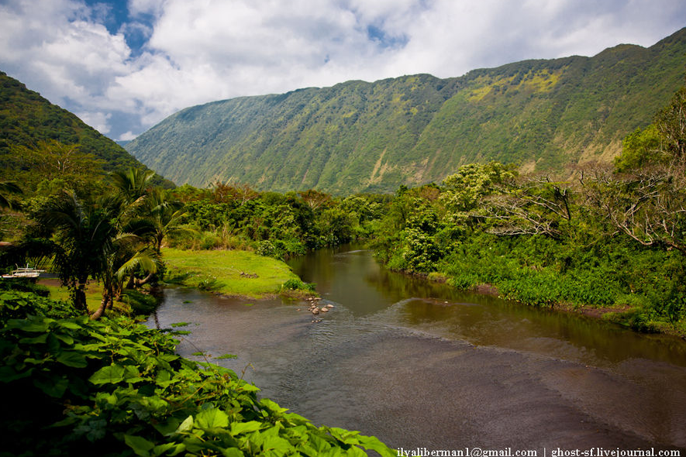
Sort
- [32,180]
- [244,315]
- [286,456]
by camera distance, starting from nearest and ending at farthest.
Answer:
1. [286,456]
2. [244,315]
3. [32,180]

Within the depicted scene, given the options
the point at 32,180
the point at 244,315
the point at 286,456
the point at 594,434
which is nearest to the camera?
the point at 286,456

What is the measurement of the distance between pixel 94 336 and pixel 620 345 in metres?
17.7

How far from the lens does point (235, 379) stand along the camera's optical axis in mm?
2826

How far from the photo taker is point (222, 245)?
1389 inches

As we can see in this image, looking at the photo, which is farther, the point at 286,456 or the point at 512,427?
the point at 512,427

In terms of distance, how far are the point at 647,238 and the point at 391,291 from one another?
1425 cm

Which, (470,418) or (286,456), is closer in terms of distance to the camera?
(286,456)

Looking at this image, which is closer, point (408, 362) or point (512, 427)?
point (512, 427)

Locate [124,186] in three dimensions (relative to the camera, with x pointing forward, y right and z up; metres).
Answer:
(15.53, -10.11, 1.95)

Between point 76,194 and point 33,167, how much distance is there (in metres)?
51.0

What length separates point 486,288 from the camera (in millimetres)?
22302

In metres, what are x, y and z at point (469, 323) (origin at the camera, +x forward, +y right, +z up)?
(16.44, 6.21, -4.66)

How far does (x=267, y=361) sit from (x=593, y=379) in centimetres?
1087

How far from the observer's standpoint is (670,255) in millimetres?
16350

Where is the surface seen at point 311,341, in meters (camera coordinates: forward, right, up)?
(13.85, -1.28, -4.69)

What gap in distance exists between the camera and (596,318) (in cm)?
1660

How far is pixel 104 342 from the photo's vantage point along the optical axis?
2665 millimetres

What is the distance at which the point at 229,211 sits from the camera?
132 ft

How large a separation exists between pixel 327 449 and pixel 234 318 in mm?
15418

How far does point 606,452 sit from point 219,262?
85.3 feet

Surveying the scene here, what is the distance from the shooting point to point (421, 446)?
25.4ft

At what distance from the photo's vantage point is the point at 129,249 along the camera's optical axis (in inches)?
492
